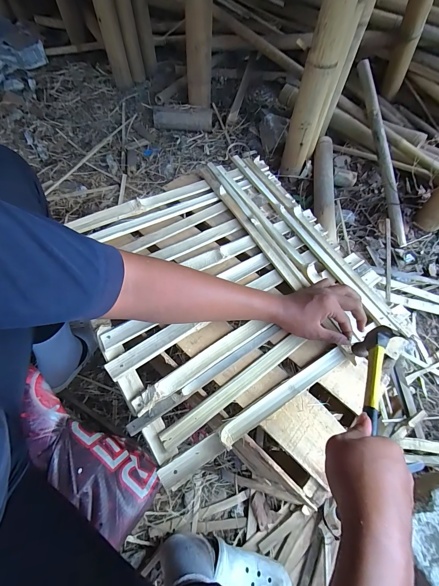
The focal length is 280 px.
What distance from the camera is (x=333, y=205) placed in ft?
3.33

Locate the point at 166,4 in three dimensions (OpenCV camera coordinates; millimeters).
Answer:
(-264, -1430, 1371)

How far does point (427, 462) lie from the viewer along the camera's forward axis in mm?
696

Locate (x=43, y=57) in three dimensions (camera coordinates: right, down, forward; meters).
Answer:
(-0.841, -1.124, 1.319)

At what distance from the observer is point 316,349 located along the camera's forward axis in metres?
0.49

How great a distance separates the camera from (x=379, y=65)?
1.25 metres

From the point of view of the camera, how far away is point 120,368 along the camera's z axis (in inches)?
16.96

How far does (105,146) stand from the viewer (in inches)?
44.88

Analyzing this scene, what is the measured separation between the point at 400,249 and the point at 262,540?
38.54 inches

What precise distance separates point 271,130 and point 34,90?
1132 millimetres

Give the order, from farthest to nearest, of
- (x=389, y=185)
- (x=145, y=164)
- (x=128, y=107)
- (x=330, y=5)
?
(x=128, y=107) → (x=145, y=164) → (x=389, y=185) → (x=330, y=5)

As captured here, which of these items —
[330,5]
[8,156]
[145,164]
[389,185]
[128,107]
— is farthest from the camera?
[128,107]

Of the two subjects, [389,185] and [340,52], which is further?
[389,185]

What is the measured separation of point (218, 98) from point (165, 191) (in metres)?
1.07

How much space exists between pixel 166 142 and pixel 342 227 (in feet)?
2.69

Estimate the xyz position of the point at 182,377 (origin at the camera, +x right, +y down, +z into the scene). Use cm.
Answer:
(-5.8, 13.3, 43.5)

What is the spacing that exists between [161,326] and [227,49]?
1.47m

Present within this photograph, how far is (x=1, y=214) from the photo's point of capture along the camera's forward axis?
235mm

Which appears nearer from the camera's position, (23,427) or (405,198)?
(23,427)

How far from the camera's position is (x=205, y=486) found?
673 millimetres

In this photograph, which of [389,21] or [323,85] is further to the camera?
[389,21]

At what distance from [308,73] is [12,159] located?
2.739 ft

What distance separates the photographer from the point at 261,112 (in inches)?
51.35
